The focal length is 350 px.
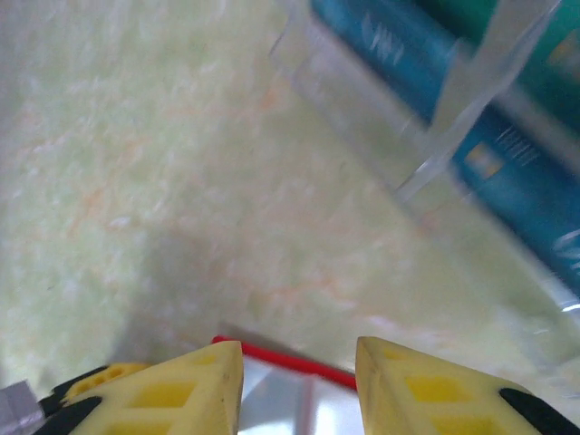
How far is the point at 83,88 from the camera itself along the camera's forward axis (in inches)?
12.88

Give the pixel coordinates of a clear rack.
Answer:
[454, 110]

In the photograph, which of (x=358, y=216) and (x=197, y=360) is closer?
(x=197, y=360)

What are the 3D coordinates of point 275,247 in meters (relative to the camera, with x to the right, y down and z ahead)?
(-0.011, 0.019, 0.224)

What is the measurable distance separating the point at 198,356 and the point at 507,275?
14.3cm

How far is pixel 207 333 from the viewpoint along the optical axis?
0.26 metres

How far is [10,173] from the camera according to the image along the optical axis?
41.1 centimetres

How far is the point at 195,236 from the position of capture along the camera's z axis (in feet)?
0.85

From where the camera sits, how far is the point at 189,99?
258 millimetres

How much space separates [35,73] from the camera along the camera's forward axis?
0.37 metres

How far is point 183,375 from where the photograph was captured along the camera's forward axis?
2.83 inches

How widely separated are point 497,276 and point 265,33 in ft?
0.63

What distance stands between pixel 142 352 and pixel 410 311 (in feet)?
0.75

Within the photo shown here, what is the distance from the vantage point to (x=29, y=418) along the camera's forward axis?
170 mm

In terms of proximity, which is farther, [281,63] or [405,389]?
[281,63]

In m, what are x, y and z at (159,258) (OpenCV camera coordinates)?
(-0.106, 0.032, 0.280)

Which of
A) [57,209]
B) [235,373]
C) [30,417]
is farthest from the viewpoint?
[57,209]

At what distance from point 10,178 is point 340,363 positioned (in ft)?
1.43
